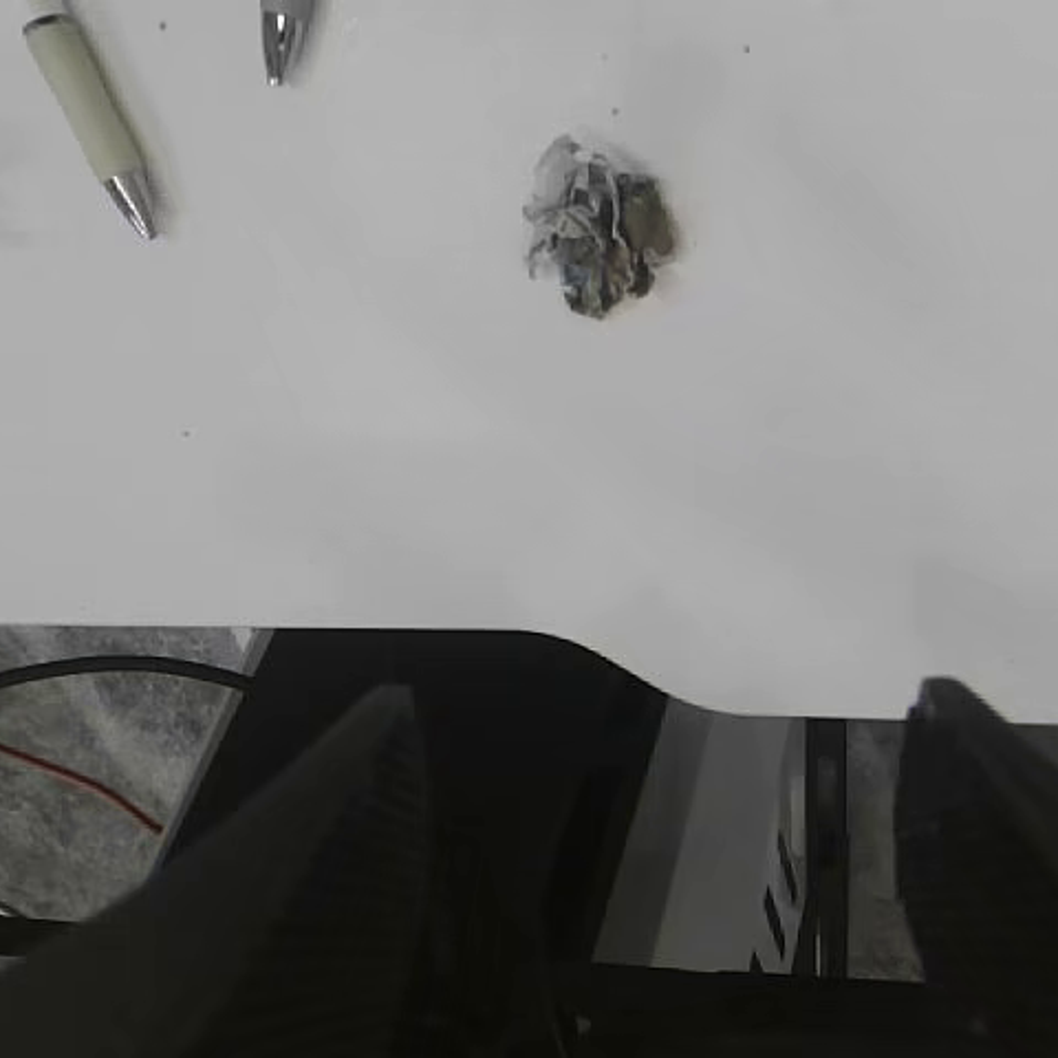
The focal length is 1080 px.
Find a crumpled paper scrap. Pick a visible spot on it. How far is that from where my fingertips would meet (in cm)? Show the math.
Where the fingertips would meet: at (655, 714), depth ≈ 12.1 cm
Crumpled paper scrap: at (596, 225), depth ≈ 24.4 cm
Ahead = object depth − fingertip depth = 24.4 − 12.1 = 12.3 cm
Right of the fingertips ≈ -1.4 cm
Down from the fingertips ≈ -8.5 cm
Total distance = √(ahead² + right² + down²) = √(12.3² + (-1.4)² + (-8.5)²) = 15.0 cm
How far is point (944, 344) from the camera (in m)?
0.26
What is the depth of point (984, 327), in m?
0.26
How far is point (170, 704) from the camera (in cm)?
117.1
